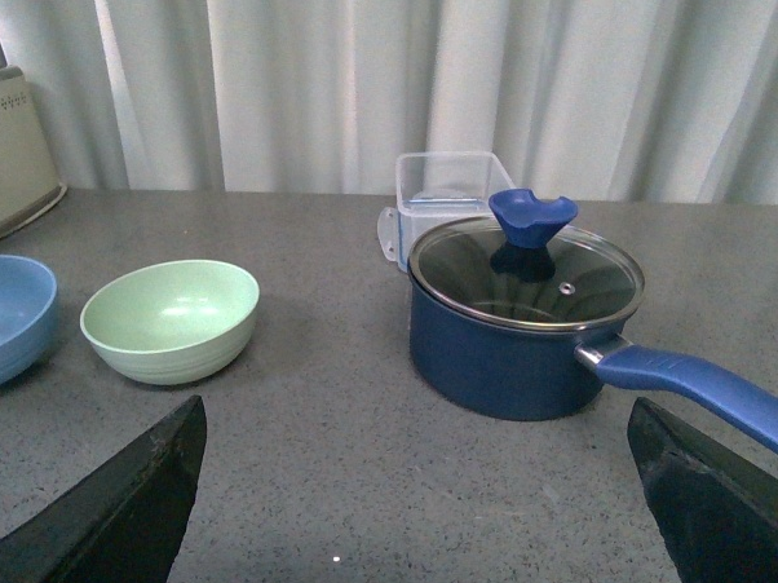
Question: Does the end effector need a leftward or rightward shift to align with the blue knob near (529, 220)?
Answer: right

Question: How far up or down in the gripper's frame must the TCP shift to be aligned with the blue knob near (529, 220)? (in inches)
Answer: The gripper's vertical error to the blue knob near (529, 220), expressed in its own frame, is 2.5 in down.

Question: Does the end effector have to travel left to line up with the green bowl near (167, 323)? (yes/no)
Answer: yes

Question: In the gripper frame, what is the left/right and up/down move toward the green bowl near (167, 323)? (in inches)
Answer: You'd move 7.3 in to the left and 7.1 in down.

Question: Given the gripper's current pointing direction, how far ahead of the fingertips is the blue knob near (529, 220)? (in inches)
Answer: About 10.1 in along the axis.

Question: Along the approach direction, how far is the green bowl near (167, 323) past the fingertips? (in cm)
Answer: Approx. 30.5 cm.

